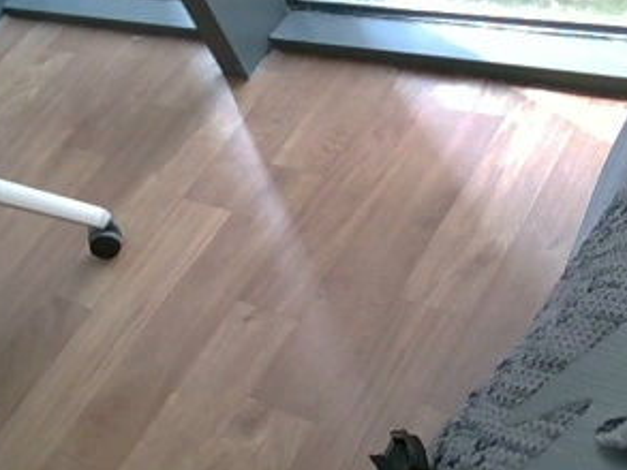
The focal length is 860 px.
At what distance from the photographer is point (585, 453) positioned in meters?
0.076

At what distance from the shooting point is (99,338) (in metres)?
1.192

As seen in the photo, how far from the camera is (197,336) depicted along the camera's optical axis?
1127mm

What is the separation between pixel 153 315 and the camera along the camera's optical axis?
1.186 metres

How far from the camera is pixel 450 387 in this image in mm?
928

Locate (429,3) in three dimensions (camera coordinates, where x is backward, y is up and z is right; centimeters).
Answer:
(-142.5, 38.3, 19.2)

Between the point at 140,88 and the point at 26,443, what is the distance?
743 mm

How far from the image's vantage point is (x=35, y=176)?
1.526 metres

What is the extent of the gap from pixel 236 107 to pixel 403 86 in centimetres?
29.5

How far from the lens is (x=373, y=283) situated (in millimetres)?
1081

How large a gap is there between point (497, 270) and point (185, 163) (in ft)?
1.949

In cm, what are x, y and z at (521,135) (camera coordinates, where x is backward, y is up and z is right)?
(-117.5, 13.7, 28.7)

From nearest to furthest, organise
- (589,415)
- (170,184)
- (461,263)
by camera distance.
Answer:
(589,415) < (461,263) < (170,184)

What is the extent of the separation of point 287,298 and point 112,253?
0.328 meters

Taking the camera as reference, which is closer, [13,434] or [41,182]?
[13,434]

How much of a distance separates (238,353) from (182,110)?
58.5cm

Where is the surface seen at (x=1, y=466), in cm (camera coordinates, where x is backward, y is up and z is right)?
(-109.9, -30.0, -40.2)

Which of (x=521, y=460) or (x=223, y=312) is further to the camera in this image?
(x=223, y=312)

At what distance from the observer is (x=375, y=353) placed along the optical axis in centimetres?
100.0

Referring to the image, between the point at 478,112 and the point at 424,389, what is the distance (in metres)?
0.476

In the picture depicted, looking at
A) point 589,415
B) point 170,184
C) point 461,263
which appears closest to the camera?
point 589,415

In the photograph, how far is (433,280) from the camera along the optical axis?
1.048 metres

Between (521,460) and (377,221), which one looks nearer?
(521,460)
